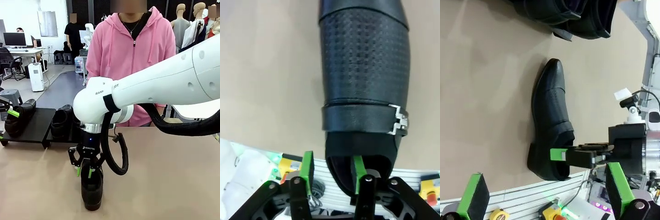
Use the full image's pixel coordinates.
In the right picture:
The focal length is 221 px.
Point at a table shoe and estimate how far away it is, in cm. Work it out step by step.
Position in the image: (551, 117)
Opposite edges: (548, 179), (557, 59)
Span in the image = √((557 − 548)² + (179 − 59)²) = 120 px
Actual span ≈ 27.1 cm
Depth = focal length × actual span / span in the image = 221 × 27.1 / 120 = 49.9 cm
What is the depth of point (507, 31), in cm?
39.9
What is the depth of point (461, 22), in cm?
32.8
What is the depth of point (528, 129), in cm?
49.9
